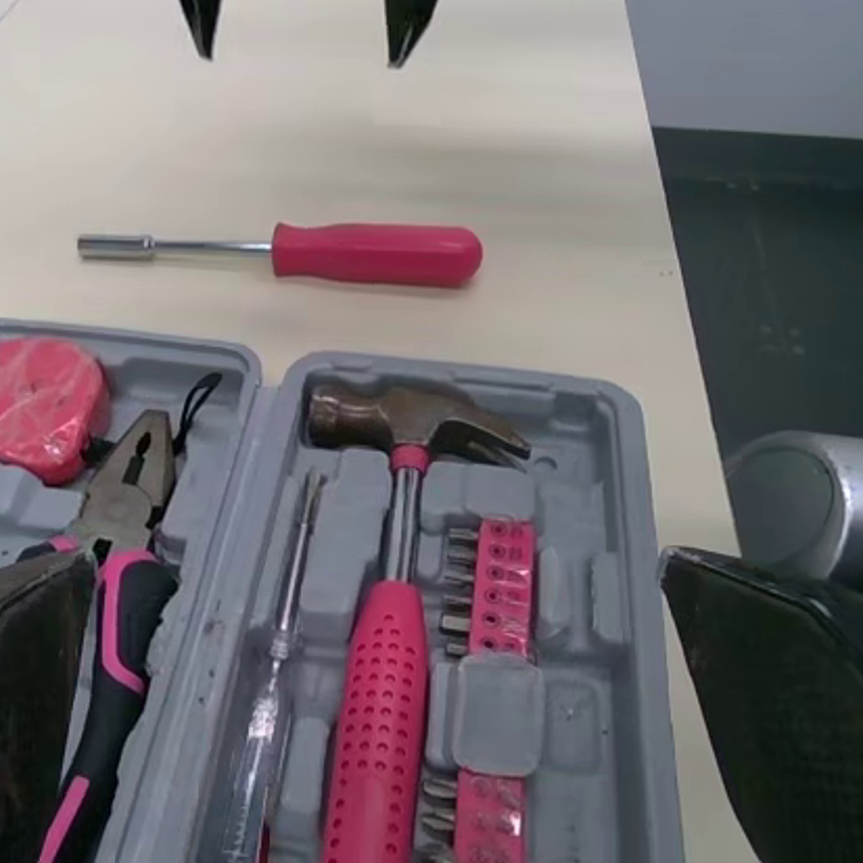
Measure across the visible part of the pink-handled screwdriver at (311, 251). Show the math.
Actual size ≈ 17.0 cm
Opposite edges: (78, 243), (481, 258)
Size in the image = √((481 - 78)² + (258 - 243)²) = 403 px
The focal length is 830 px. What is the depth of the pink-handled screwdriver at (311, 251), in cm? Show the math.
Depth = focal length × actual size / size in the image = 830 × 17.0 / 403 = 35.0 cm
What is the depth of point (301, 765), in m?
0.210
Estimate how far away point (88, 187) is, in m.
0.388
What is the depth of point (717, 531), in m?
0.261
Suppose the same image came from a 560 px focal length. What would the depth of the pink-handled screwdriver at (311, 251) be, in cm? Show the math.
Depth = focal length × actual size / size in the image = 560 × 17.0 / 403 = 23.6 cm
